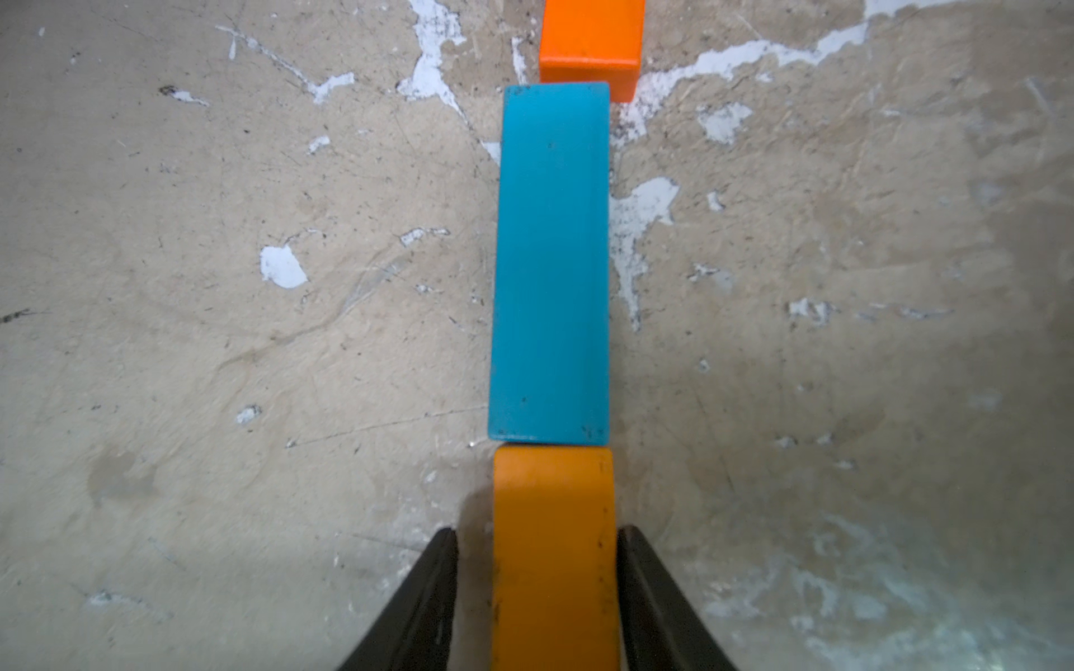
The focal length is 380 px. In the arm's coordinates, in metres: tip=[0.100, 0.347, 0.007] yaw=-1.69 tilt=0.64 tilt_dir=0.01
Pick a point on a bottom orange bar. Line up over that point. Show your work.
Bottom orange bar: pixel (555, 552)
Going straight down, the gripper lands at: (535, 550)
Gap right in the image ≈ 0.006 m
Gap up in the image ≈ 0.004 m
Image right, in the arm's axes = (cos(yaw), sin(yaw)) = (cos(-1.69), sin(-1.69)) = (-0.119, -0.993)
Image up, in the arm's axes = (-sin(yaw), cos(yaw)) = (0.993, -0.119)
Move = gap right · image right + gap up · image up = 0.006 · (-0.119, -0.993) + 0.004 · (0.993, -0.119) = (0.003, -0.006) m
Target = tip + move = (0.100, 0.347) + (0.003, -0.006) = (0.103, 0.341) m
Length of the move = √(0.003² + (-0.006)²) = 0.007 m
Already lined up (within 0.02 m)? 0.007 < 0.02, so yes
